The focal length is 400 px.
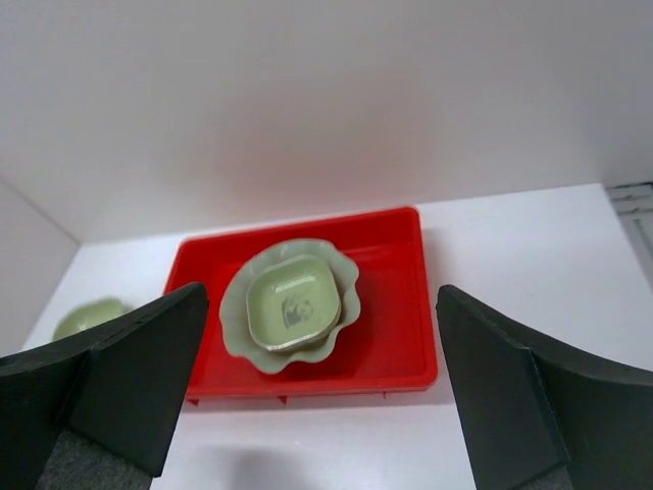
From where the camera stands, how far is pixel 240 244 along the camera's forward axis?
722 millimetres

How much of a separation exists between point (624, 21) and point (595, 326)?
382 mm

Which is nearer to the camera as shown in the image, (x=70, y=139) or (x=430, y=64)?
(x=430, y=64)

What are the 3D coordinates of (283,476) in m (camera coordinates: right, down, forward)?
(-0.069, 0.306, 0.520)

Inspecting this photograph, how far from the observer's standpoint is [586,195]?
66.5cm

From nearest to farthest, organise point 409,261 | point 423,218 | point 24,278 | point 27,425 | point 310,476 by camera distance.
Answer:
point 27,425, point 310,476, point 409,261, point 423,218, point 24,278

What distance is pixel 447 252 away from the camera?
2.192 feet

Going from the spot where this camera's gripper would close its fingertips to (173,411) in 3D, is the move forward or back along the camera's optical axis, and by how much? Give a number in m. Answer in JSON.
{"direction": "back", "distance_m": 0.028}

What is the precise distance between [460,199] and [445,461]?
434mm

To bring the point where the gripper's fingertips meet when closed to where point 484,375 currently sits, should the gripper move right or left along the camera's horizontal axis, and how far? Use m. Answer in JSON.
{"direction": "right", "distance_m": 0.044}

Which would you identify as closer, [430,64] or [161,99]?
[430,64]

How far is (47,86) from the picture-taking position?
610mm

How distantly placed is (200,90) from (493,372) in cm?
61.2

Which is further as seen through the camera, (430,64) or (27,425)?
(430,64)

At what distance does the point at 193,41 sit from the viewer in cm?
53.6

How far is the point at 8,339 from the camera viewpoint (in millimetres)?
770

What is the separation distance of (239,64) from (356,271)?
0.341m

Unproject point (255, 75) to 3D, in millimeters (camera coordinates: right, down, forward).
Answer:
(-114, -238, 569)

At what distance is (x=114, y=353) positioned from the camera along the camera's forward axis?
89 millimetres

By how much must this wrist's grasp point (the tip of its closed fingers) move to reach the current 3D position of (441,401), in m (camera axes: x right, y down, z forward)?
(0.146, 0.192, 0.378)

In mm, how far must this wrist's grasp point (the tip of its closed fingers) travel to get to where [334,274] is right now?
478

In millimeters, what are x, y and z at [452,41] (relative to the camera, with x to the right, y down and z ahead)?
(150, -257, 509)

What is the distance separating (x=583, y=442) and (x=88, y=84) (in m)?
0.733

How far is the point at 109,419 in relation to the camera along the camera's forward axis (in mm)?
87

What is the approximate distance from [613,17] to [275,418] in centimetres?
67.3

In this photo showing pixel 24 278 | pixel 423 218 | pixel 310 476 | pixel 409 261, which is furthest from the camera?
pixel 24 278

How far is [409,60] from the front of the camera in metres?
0.535
